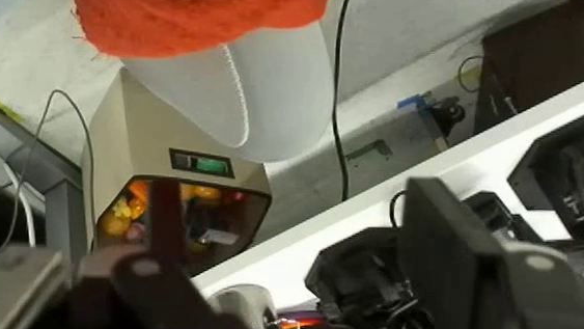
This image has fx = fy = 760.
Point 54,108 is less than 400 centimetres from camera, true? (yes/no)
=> yes
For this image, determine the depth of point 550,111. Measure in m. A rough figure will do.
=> 0.80
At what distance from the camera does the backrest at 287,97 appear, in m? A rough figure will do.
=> 0.34
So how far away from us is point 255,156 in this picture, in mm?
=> 403
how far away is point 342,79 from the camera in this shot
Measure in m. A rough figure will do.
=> 1.56
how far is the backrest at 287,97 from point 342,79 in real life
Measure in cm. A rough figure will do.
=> 123
